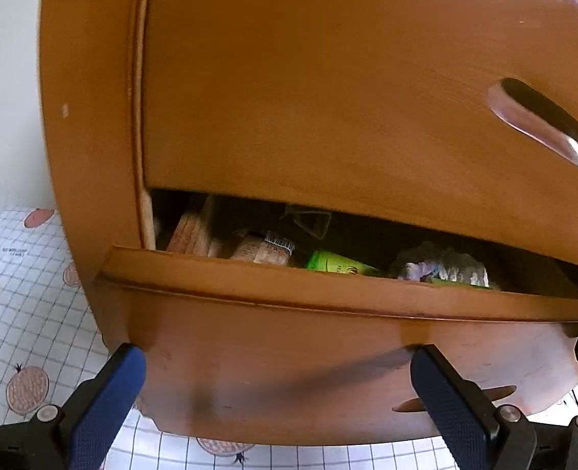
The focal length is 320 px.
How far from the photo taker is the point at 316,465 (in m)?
0.272

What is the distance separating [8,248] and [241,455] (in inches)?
21.46

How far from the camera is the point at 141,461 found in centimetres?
23.6

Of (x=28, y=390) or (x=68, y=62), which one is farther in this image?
(x=28, y=390)

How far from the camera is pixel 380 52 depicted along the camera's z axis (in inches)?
3.95

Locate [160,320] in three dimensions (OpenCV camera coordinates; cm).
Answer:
(-4.5, 2.9, 9.9)

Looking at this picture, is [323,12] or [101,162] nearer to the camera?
[323,12]

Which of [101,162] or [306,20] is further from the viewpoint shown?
[101,162]

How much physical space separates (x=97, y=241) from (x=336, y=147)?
0.401 ft

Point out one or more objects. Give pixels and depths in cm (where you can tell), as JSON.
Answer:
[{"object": "cabinet", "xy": [94, 110], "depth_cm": 10.1}, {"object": "labelled wrapper", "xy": [265, 248]}]

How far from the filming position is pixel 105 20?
0.263 ft

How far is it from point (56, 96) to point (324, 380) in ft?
0.545

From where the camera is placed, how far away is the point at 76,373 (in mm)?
292

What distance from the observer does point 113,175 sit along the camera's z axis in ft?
0.388

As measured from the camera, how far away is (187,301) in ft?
0.306

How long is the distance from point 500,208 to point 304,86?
0.119m

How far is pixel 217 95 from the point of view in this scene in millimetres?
109

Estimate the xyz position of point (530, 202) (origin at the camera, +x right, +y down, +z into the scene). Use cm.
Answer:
(13.6, -2.1, 13.8)
